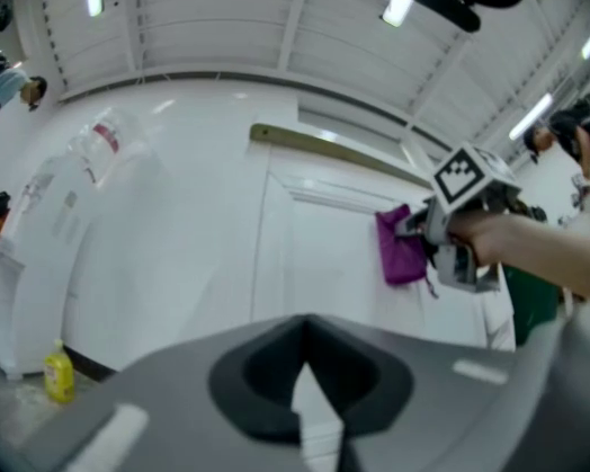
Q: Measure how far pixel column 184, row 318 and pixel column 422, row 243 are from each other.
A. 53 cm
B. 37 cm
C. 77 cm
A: C.
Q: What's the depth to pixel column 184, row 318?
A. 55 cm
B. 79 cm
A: A.
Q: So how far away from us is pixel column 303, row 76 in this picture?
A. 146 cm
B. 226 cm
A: A.
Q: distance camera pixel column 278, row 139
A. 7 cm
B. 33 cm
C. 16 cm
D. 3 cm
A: B.
